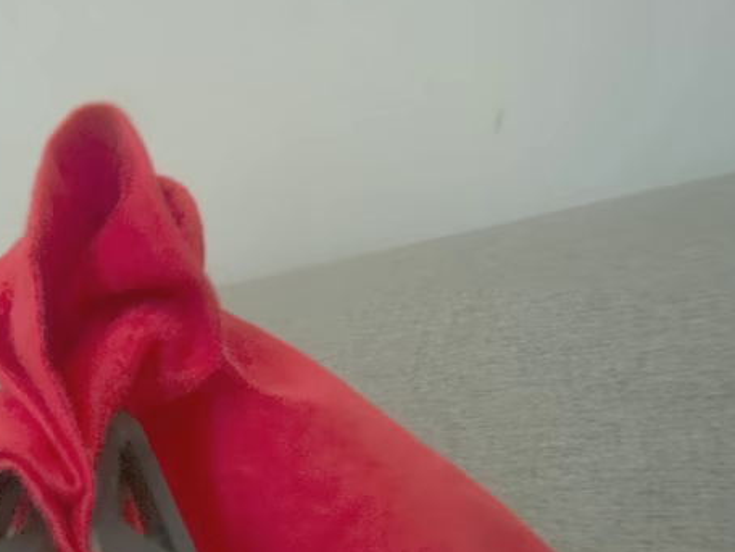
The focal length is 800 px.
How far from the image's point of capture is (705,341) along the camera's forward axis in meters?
0.297

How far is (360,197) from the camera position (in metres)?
0.568

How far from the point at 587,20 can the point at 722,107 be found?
88 mm

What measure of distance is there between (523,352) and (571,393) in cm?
3.3

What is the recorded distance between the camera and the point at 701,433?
25.9cm

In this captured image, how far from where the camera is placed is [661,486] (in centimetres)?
24.6

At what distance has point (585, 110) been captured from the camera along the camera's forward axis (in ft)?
1.742

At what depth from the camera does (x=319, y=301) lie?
42.4 cm

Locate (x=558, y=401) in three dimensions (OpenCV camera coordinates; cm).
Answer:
(6.1, 4.2, 29.2)

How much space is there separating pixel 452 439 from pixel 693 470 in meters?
0.071

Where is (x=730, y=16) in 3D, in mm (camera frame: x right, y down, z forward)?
(176, -128, 503)

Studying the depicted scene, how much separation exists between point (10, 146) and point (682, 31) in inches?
16.65

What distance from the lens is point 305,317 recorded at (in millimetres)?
416

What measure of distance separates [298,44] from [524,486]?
348 mm

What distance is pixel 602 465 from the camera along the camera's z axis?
0.258 m

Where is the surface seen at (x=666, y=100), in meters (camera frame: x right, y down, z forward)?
(0.155, -0.092, 0.525)

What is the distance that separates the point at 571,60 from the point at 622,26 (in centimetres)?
2.8

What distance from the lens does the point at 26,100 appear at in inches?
21.84
